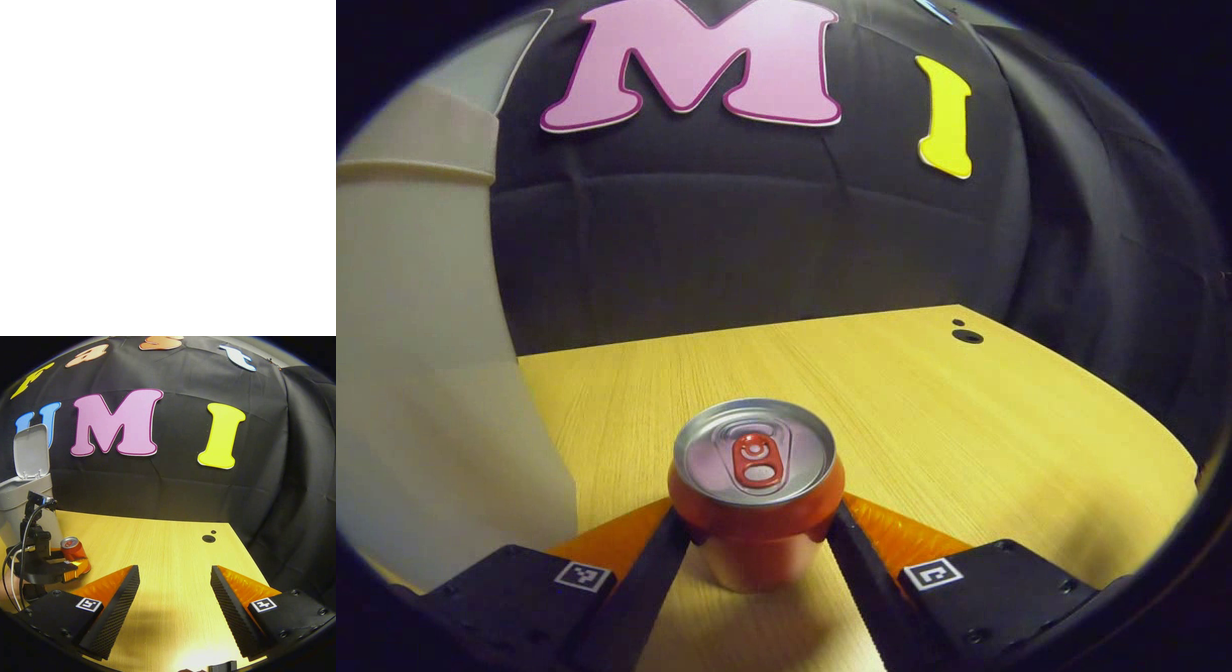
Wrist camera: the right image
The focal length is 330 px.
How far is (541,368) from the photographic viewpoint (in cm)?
35.8

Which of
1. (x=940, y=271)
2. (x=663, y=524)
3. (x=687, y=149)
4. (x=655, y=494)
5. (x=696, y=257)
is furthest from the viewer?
(x=940, y=271)

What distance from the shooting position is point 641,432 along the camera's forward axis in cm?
27.1

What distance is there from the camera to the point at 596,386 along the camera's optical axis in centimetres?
33.4

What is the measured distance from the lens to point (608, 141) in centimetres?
26.3

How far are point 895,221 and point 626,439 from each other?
483 mm

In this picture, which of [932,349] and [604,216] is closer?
[604,216]

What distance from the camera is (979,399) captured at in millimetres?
329

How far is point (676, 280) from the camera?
1.322 ft

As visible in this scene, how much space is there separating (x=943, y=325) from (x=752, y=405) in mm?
501

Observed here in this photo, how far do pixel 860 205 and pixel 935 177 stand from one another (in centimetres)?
15.7

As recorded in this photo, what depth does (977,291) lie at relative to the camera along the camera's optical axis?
601 mm

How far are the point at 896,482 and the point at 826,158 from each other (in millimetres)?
419

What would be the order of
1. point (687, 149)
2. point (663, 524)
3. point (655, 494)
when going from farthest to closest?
point (687, 149) → point (655, 494) → point (663, 524)

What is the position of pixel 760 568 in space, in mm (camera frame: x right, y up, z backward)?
(-7, -108, -100)

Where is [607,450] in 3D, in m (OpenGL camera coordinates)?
(-0.158, -0.117, -0.243)

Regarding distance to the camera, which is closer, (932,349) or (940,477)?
(940,477)

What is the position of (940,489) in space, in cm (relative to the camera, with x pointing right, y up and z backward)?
(13.2, -13.9, -21.4)

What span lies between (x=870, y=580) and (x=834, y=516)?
40 millimetres

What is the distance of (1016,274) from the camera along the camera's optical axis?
1.967 ft

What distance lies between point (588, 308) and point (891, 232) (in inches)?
18.10

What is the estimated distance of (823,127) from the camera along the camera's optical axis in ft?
1.090

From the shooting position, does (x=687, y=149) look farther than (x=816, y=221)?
No
